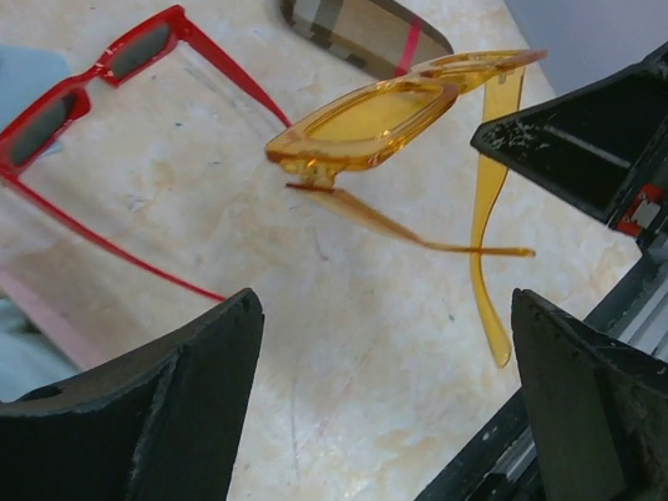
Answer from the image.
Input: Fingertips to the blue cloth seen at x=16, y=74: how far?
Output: 27.5 cm
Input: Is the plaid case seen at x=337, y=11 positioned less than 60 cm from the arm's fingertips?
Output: yes
